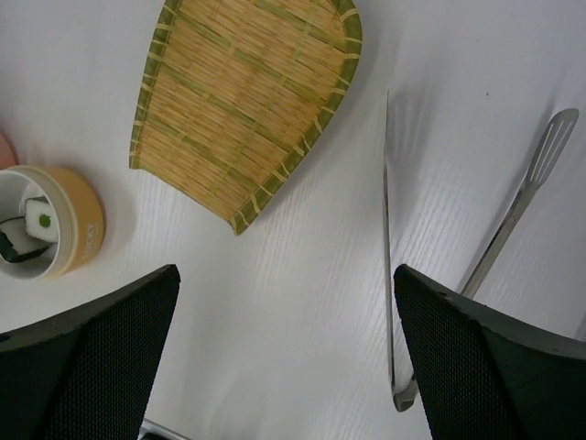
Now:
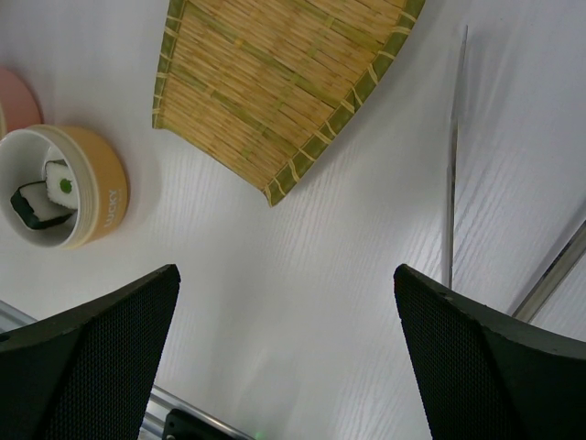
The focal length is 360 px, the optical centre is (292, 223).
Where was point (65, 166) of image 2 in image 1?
[45, 202]
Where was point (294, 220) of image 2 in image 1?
[257, 247]
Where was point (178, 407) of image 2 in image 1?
[151, 431]
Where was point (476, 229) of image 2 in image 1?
[410, 250]
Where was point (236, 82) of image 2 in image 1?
[204, 128]
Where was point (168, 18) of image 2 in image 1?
[145, 76]
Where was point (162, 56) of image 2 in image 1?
[139, 107]
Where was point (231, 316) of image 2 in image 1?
[202, 338]
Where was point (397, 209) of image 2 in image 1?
[345, 235]
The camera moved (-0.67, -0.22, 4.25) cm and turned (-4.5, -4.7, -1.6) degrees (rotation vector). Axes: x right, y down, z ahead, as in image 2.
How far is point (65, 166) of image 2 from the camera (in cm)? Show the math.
In image 1: (45, 202)
Lens distortion: small
With the camera's turn undone = (45, 202) rotated by (4.5, 4.7, 1.6) degrees = (85, 169)
Disparity in x = 85 - 65 = 20 px
Pixels from centre = 85 - 292 = -207 px
Depth = (focal length · move right - pixels from centre · move ahead) / disparity = (360 · (-0.67) - (-207) · 4.25) / 20 = (-241.2 - (-879.75)) / 20 = 638.55 / 20 = 31.9 cm
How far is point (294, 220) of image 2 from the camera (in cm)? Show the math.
In image 1: (257, 247)
Lens distortion: small
With the camera's turn undone = (257, 247) rotated by (4.5, 4.7, 1.6) degrees = (286, 218)
Disparity in x = 286 - 294 = -8 px, too small to triangulate
Depth by eye ≈ 30.5 cm
